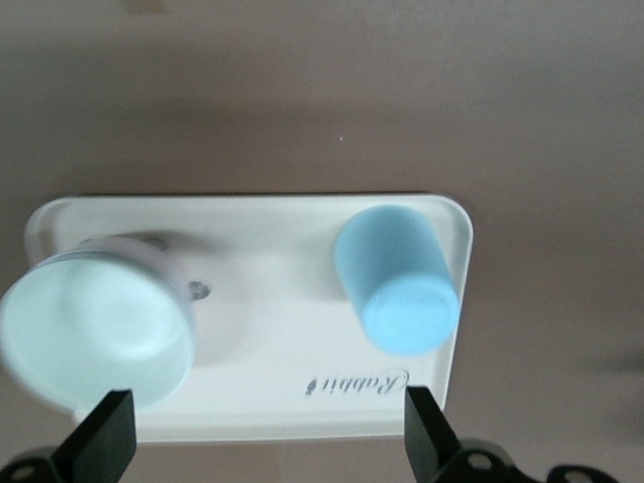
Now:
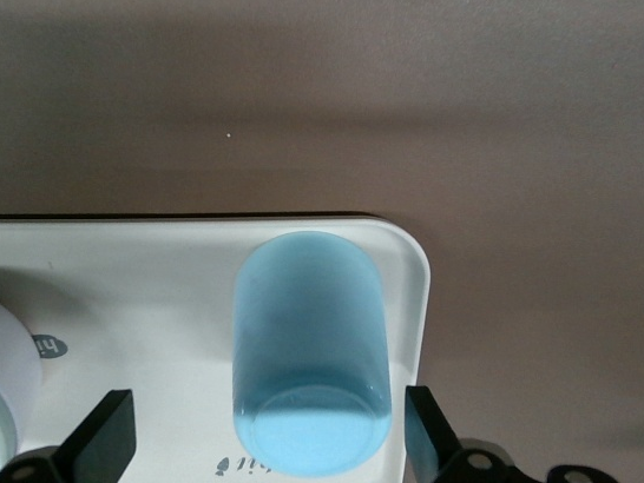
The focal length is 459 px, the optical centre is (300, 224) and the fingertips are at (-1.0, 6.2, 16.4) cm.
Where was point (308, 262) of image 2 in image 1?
[392, 222]
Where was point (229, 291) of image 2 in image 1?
[330, 248]
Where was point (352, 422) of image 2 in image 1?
[436, 312]
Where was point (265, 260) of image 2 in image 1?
[362, 222]
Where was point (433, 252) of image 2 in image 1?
[474, 218]
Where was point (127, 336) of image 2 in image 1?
[255, 282]
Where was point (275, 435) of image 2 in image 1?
[389, 322]
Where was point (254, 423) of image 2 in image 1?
[376, 314]
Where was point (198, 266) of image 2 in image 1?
[310, 230]
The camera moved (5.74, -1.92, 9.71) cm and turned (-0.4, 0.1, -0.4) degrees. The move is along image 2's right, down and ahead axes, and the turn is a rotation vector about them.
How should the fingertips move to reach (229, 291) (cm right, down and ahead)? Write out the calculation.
In image 1: (330, 248)
Lens distortion: small
Corrected for the turn = (330, 248) rotated by (0.4, -0.1, 0.4) degrees = (329, 245)
Shift in x = 329 - 229 = 100 px
Pixels from centre = 329 - 300 = 29 px
Depth = (focal length · move right - pixels from centre · move ahead) / shift = (459 · 5.74 - 29 · 9.71) / 100 = (2634.66 - 281.59) / 100 = 2353.07 / 100 = 23.5 cm
Right of the camera = (x - centre x) · depth / focal length = (229 - 300) · 23.5 / 459 = -3.6 cm
Down from the camera = (y - centre y) · depth / focal length = (291 - 224) · 23.5 / 459 = 3.4 cm
From the fingertips = (right, down, depth) - fingertips = (-3.6, 3.4, 23.5) - (-1.0, 6.2, 16.4) = (-2.6, -2.8, 7.1) cm
Would closing now pinch that exact spot? no
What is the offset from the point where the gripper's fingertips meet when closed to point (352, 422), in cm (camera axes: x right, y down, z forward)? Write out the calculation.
In image 1: (436, 312)
Lens distortion: small
Corrected for the turn = (436, 312) rotated by (0.4, -0.1, 0.4) degrees = (434, 310)
Shift in y = 310 - 422 = -112 px
Pixels from centre = 310 - 224 = 86 px
Depth = (focal length · move down - pixels from centre · move ahead) / shift = (459 · (-1.92) - 86 · 9.71) / (-112) = (-881.28 - 835.06) / (-112) = -1716.34 / (-112) = 15.3 cm
Right of the camera = (x - centre x) · depth / focal length = (352 - 300) · 15.3 / 459 = 1.7 cm
Down from the camera = (y - centre y) · depth / focal length = (422 - 224) · 15.3 / 459 = 6.6 cm
From the fingertips = (right, down, depth) - fingertips = (1.7, 6.6, 15.3) - (-1.0, 6.2, 16.4) = (2.7, 0.4, -1.1) cm
Would closing now pinch that exact spot? maybe
